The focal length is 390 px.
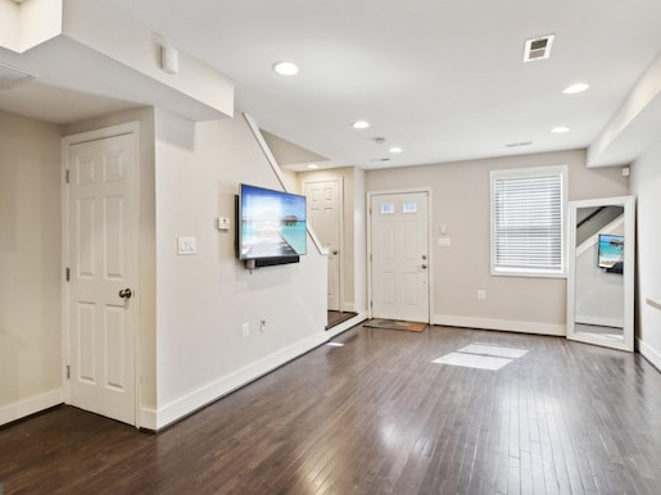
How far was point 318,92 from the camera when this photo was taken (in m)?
3.14

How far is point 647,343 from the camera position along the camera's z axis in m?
4.35

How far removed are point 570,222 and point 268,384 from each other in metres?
4.31

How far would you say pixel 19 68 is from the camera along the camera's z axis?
207 cm

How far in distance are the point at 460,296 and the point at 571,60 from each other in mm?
3865

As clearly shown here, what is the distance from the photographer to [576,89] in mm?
3103

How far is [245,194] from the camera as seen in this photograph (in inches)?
137

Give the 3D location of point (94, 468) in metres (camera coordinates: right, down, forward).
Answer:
(-1.38, 1.29, 2.28)

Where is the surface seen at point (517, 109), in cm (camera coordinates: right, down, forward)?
(172, -127, 357)

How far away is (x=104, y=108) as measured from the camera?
9.09ft

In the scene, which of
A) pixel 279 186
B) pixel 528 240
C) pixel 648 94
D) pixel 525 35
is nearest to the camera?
pixel 525 35

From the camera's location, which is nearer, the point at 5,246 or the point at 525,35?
the point at 525,35

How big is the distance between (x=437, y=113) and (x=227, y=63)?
2011 mm

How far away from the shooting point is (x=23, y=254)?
2.93 meters

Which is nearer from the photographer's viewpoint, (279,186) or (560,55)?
(560,55)

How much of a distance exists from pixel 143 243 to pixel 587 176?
5392 millimetres

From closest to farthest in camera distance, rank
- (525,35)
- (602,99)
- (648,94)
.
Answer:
(525,35), (648,94), (602,99)

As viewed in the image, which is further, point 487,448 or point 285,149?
point 285,149

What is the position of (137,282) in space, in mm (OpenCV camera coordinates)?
(-1392, 254, 2792)

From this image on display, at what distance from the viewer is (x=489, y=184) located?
18.6 ft

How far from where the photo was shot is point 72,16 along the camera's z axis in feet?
5.79

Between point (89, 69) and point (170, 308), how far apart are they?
63.8 inches

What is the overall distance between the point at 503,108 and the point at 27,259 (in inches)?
164
